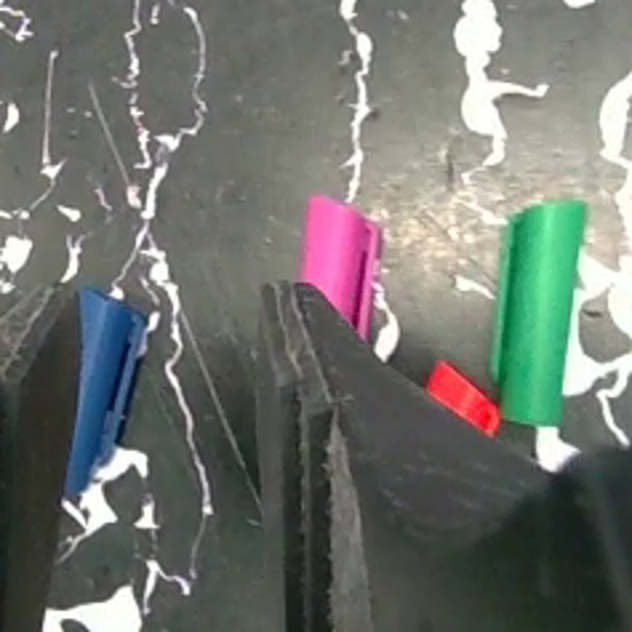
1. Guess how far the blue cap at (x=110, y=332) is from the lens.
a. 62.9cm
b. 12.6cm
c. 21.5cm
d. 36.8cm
c. 21.5cm
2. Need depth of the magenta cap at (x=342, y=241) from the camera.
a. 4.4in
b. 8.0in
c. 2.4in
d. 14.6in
b. 8.0in
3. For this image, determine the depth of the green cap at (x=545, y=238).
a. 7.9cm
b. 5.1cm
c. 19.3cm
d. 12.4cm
c. 19.3cm
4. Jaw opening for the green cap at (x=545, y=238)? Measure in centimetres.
1.4cm
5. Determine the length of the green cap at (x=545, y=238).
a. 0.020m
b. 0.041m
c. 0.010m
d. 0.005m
b. 0.041m
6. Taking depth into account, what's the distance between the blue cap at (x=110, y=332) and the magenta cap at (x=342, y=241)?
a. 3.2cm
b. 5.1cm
b. 5.1cm
